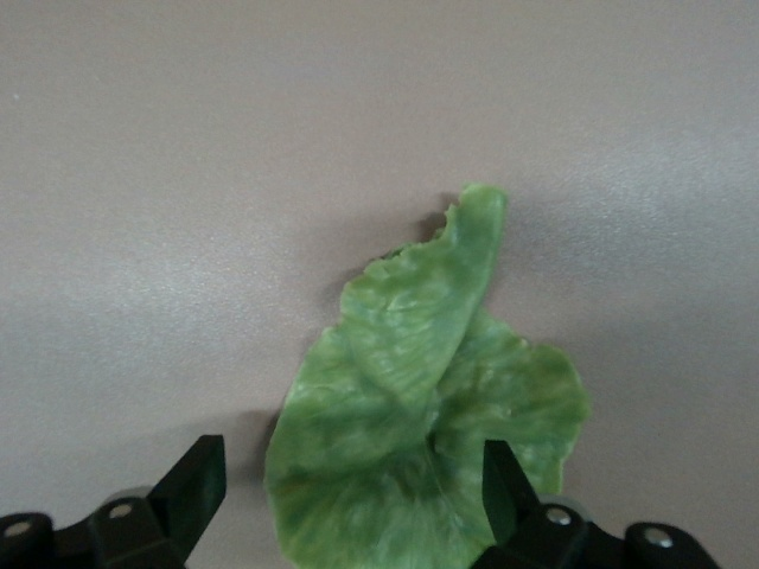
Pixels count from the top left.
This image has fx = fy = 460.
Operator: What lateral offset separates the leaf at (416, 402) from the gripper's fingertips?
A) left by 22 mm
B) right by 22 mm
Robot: B
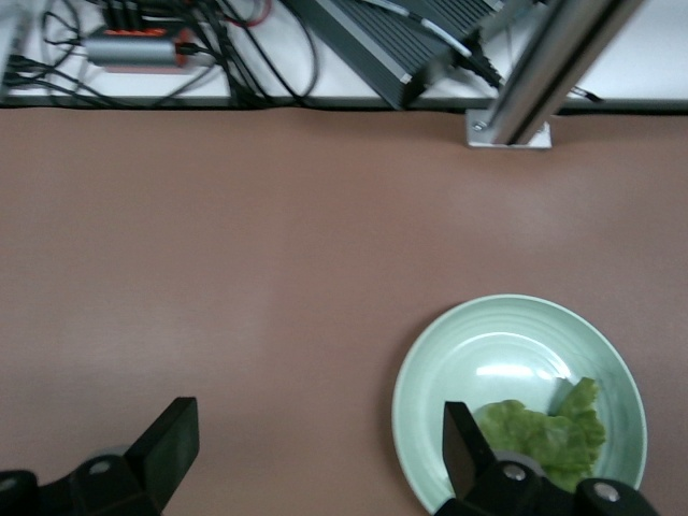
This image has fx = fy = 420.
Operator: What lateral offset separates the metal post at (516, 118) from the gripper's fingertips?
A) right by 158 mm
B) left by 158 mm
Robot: A
